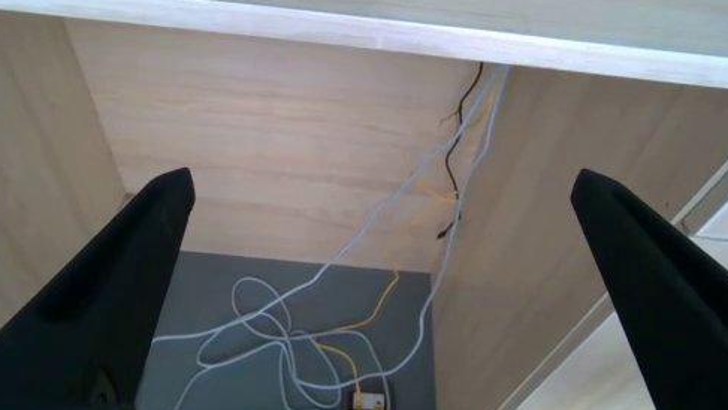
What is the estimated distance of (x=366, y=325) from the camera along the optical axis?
119.3cm

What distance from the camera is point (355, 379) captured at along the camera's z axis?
1122 mm

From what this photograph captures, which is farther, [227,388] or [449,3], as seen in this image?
[227,388]

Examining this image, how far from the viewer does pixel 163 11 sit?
0.23 meters

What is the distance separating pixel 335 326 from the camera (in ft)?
3.89

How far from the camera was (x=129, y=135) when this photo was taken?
0.97 metres

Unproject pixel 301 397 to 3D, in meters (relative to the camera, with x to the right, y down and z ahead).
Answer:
(-0.132, 0.414, 1.093)

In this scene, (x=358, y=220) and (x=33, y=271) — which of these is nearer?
(x=33, y=271)

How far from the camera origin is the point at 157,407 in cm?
105.5

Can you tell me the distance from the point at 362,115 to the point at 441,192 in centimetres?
24.9

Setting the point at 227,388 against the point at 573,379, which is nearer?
the point at 573,379

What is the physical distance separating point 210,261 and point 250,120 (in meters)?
0.47

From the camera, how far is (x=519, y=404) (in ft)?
2.33

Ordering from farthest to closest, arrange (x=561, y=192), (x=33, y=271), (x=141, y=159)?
1. (x=141, y=159)
2. (x=33, y=271)
3. (x=561, y=192)

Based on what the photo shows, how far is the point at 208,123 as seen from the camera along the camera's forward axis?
37.12 inches

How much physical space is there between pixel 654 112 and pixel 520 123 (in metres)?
0.31

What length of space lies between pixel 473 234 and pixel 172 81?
60.6 centimetres

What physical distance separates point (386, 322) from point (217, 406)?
41.3 centimetres

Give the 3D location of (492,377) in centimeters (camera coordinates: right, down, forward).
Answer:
(20.5, 27.3, 80.8)

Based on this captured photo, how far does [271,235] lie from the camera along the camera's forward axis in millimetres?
1202

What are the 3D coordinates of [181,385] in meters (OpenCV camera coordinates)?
(-0.388, 0.386, 1.084)

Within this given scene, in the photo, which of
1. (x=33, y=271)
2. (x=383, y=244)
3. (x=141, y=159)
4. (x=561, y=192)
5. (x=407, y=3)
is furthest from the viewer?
(x=383, y=244)

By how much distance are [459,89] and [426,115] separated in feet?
0.26
